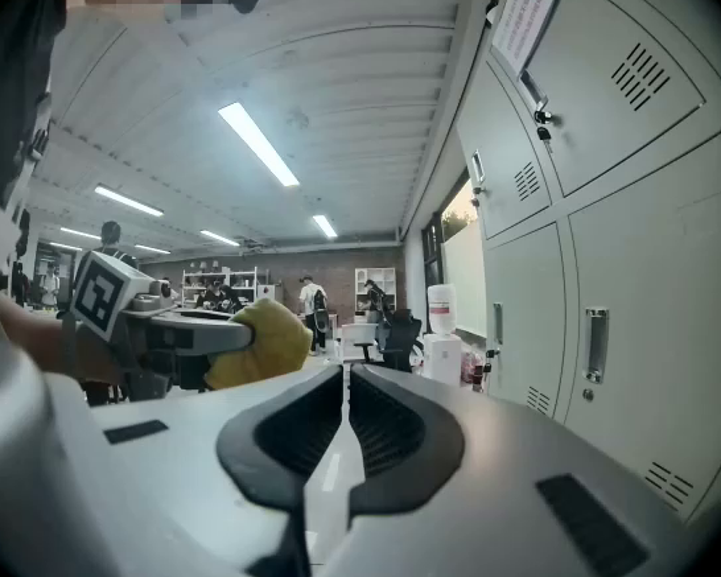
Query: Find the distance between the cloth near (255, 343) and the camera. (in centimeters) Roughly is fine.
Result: ~18 cm
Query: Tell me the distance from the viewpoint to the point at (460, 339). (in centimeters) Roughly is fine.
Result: ~162 cm
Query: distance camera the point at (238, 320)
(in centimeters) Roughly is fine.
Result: ~18 cm
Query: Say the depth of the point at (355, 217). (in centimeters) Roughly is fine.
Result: ~378 cm
